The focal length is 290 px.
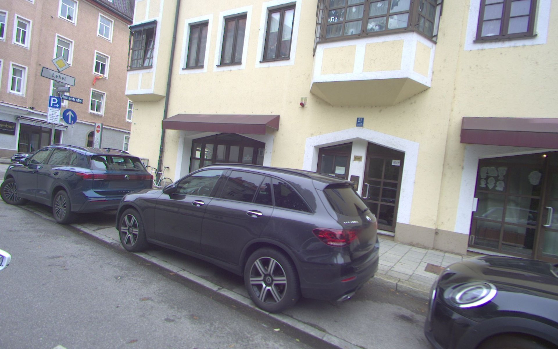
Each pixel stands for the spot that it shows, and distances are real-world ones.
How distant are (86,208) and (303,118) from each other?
6252 millimetres

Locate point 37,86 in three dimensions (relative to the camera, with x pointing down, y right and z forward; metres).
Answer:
(-7.30, -19.19, 22.65)

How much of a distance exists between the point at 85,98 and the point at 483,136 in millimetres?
29995

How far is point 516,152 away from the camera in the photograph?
6.59 metres

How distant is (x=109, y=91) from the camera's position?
90.0ft

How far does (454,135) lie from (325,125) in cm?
340

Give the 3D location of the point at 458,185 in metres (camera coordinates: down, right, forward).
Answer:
(0.08, 4.41, 7.10)

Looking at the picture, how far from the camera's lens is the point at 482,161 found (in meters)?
7.20

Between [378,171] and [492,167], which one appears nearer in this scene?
[492,167]

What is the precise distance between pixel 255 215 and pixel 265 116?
661 cm

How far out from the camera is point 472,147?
275 inches

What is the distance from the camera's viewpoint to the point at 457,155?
23.4ft

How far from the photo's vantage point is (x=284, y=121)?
9486 mm

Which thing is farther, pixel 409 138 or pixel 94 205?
pixel 409 138

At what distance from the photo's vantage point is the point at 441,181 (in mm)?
7229

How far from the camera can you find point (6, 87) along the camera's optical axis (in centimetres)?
2077

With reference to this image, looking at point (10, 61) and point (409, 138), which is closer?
point (409, 138)

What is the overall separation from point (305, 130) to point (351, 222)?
6.27 meters

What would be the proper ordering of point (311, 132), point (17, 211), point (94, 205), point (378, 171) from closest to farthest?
point (94, 205) → point (17, 211) → point (311, 132) → point (378, 171)

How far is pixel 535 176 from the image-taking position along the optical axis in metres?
6.72

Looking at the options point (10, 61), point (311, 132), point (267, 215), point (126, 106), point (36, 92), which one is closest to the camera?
point (267, 215)

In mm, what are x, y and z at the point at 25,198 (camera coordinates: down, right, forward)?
(376, -6230, 7000)

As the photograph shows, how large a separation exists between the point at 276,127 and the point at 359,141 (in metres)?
2.71
